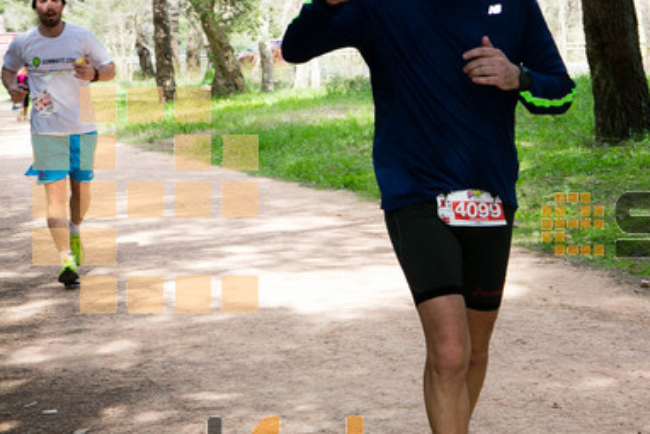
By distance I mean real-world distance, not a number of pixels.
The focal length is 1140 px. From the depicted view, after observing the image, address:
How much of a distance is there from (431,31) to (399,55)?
0.14m

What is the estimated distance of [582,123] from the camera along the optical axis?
16.6 meters

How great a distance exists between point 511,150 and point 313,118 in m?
18.8

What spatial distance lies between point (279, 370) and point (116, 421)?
1.11 metres

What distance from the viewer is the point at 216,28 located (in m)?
34.5

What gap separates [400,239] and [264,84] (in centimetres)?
3303

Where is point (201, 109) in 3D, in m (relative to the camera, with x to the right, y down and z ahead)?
(-3.18, -2.79, 30.24)

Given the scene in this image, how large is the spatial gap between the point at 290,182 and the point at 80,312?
25.1 feet

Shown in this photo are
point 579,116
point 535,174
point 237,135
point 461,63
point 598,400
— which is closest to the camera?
point 461,63

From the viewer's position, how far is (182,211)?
44.2 ft

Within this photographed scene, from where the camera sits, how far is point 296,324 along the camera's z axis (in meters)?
7.68

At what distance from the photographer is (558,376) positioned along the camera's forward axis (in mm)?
6156

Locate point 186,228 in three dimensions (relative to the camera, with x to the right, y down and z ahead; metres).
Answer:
(-1.44, 0.13, 12.15)

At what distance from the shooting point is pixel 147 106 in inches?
1382

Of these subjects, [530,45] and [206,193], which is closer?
[530,45]

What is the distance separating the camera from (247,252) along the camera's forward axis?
10.5 meters

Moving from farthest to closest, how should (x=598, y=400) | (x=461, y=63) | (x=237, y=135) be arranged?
(x=237, y=135) → (x=598, y=400) → (x=461, y=63)

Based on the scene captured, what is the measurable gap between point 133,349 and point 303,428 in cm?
207

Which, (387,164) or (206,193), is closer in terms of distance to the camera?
(387,164)

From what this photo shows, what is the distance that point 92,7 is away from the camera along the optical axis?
6147 cm

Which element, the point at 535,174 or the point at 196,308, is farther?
the point at 535,174

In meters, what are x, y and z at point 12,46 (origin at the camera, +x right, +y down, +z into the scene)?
(-2.36, -1.29, 9.02)

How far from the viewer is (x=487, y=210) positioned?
395 centimetres
